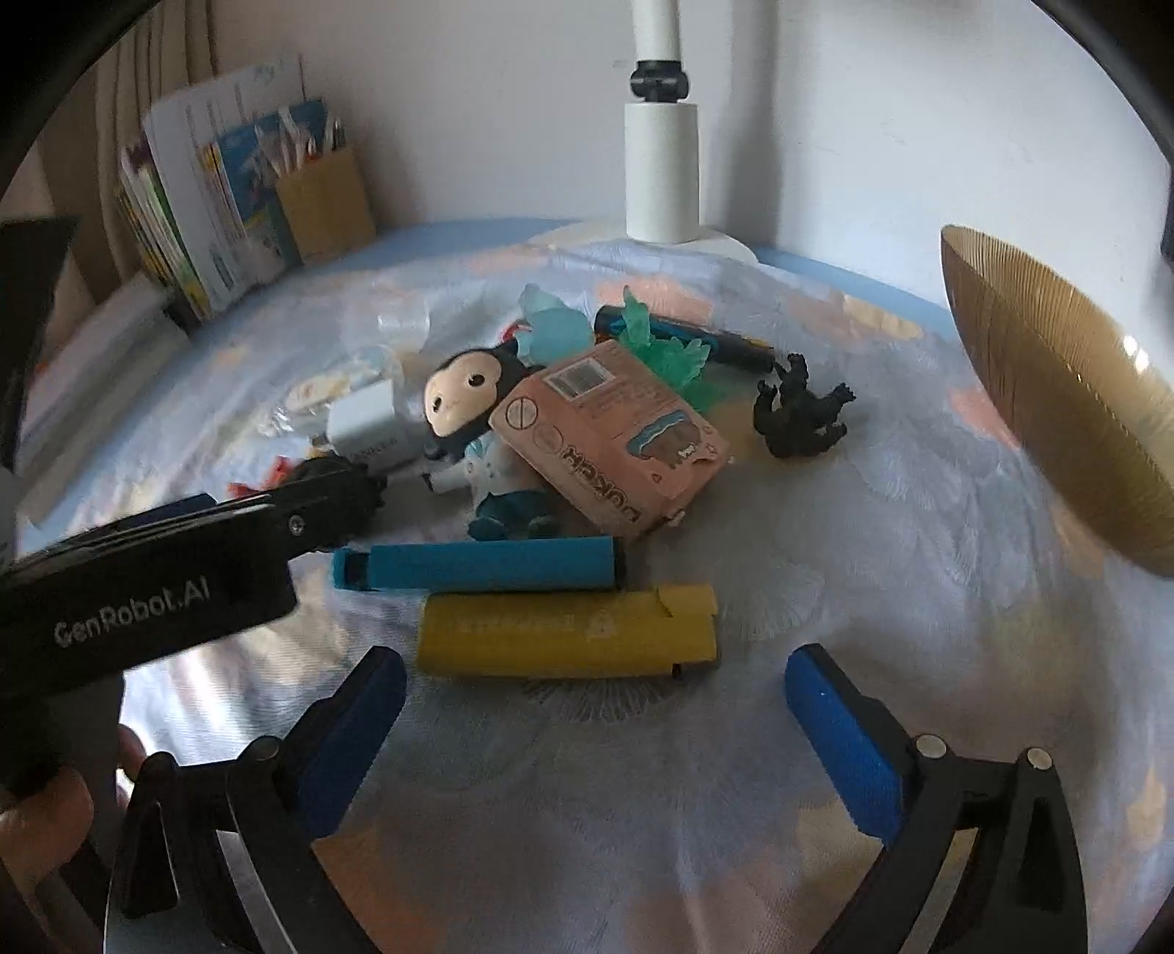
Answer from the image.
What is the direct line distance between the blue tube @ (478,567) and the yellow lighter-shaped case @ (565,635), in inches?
around 1.1 in

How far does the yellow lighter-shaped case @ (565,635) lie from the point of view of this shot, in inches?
around 4.4 in

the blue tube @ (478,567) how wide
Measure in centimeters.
around 1.3 cm

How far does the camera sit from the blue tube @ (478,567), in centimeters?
around 11.5 cm

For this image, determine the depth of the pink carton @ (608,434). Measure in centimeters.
around 12.8 cm

